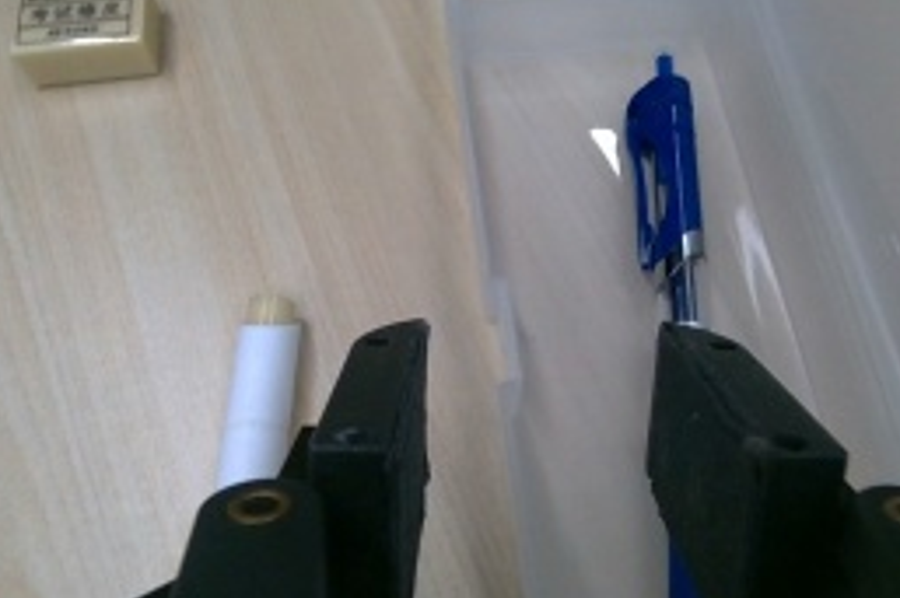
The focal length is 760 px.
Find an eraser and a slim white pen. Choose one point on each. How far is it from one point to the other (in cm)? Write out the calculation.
Eraser: pixel (85, 36), depth ≈ 18.4 cm
Slim white pen: pixel (260, 389), depth ≈ 15.1 cm
Difference across the image ≈ 9.8 cm
Depth difference = 18.4 - 15.1 = 3.3 cm
Distance = sqrt(difference across the image^2 + depth difference^2) = sqrt(9.8^2 + 3.3^2) = 10.3 cm
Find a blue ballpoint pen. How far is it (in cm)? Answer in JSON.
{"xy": [660, 110], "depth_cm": 17.9}
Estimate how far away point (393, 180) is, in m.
0.184
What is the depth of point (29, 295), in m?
0.171
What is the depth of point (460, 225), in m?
0.180
